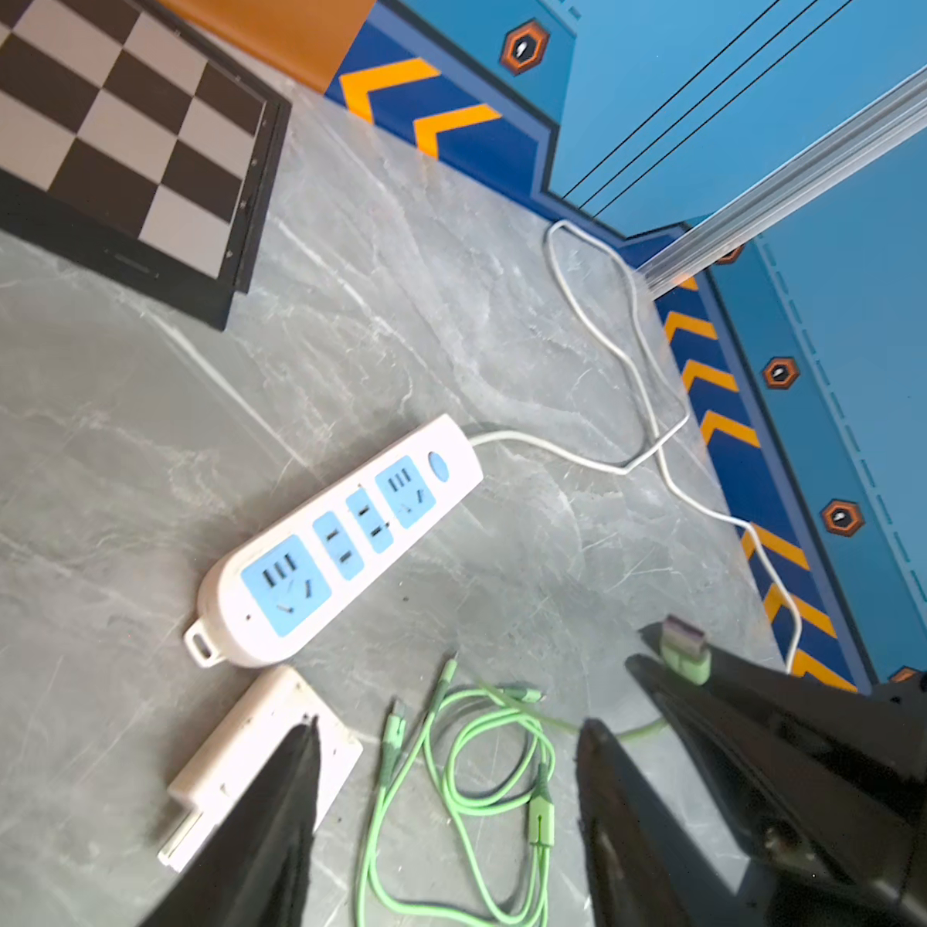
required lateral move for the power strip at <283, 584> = left
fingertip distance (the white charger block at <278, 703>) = 5.9 inches
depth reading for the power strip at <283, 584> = 9.4 inches
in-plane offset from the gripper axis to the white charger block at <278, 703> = 2.9 inches to the left; 3.9 inches down
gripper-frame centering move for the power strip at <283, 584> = 3.0 inches to the left; 2.7 inches down
